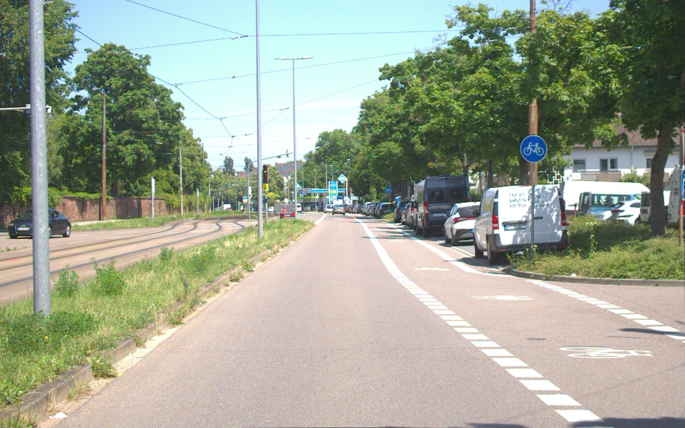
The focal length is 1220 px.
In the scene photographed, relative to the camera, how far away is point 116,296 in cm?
1642

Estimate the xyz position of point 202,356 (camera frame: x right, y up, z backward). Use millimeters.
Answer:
(-1347, -1428, -11995)

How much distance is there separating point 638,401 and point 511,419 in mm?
1437

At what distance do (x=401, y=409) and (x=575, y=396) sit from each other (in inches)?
63.2

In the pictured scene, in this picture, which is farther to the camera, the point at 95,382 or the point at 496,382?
the point at 496,382

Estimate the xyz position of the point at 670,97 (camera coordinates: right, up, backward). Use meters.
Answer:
(6.91, 2.33, -25.54)

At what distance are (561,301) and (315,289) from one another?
169 inches

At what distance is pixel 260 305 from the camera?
1752 cm

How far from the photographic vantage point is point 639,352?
496 inches

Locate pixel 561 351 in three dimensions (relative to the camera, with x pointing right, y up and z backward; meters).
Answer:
(2.29, -1.46, -12.68)

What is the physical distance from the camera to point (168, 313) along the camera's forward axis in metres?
14.9

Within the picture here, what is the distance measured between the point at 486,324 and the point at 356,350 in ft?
10.2

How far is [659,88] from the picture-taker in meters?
25.9

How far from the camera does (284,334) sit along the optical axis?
545 inches

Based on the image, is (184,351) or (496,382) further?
(184,351)

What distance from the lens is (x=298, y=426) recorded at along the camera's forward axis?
8387mm

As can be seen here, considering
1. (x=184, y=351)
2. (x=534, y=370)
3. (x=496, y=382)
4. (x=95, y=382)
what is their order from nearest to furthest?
1. (x=95, y=382)
2. (x=496, y=382)
3. (x=534, y=370)
4. (x=184, y=351)

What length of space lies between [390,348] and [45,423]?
17.0 feet

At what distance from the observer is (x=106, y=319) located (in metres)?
12.6

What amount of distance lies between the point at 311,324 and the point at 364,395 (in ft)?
17.2

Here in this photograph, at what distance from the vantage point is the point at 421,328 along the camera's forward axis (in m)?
14.6

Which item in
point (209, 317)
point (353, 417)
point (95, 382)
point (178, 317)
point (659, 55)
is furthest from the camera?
point (659, 55)

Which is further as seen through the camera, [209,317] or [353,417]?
[209,317]
